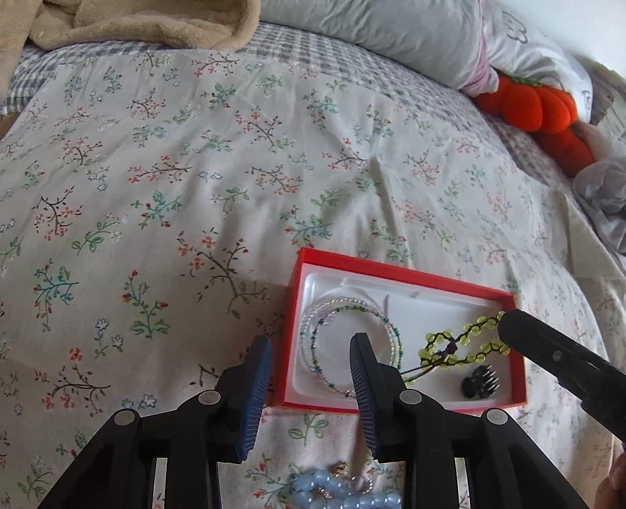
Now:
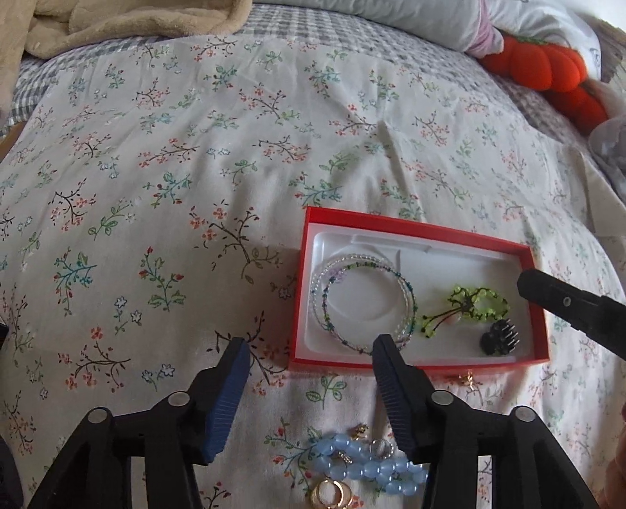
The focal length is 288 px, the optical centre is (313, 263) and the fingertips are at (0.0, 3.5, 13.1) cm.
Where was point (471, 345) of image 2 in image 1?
[453, 389]
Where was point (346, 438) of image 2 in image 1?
[326, 474]
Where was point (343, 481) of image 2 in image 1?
out of view
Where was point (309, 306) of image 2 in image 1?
[298, 348]
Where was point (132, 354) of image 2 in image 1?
[112, 381]
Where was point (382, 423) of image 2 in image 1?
[361, 460]
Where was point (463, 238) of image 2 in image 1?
[450, 285]
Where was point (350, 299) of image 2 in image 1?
[338, 342]
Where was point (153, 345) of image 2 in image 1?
[134, 373]
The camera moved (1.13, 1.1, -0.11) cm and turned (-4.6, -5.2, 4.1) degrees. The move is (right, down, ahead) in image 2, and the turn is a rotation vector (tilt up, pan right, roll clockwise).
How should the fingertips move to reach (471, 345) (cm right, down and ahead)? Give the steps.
In image 1: (453, 389)
Lens distortion: too large to triangulate
Depth ≈ 16.7 cm
Right of the camera ≈ 10.6 cm
Down from the camera ≈ 5.5 cm
Offset = (right, down, depth) − fingertips = (10.6, 5.5, 16.7) − (0.0, 3.5, 13.1) = (10.6, 2.0, 3.6) cm
Is that point where the fingertips would close? no
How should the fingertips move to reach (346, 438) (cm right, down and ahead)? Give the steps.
In image 1: (326, 474)
Lens distortion: large, but it has little effect on this depth
Corrected for the turn = (326, 474) rotated by (4.6, 5.2, -4.1) degrees = (365, 440)
Disparity in x = 365 − 346 = 19 px
Pixels from centre = 365 − 313 = 52 px
Depth = (focal length × move right − pixels from centre × move ahead) / disparity = (288 × 1.13 − 52 × (-0.11)) / 19 = (325.44 − (-5.72)) / 19 = 331.16 / 19 = 17.4 cm
Right of the camera ≈ 2.3 cm
Down from the camera ≈ 12.2 cm
Offset = (right, down, depth) − fingertips = (2.3, 12.2, 17.4) − (0.0, 3.5, 13.1) = (2.3, 8.7, 4.3) cm
Is that point where the fingertips would close? no
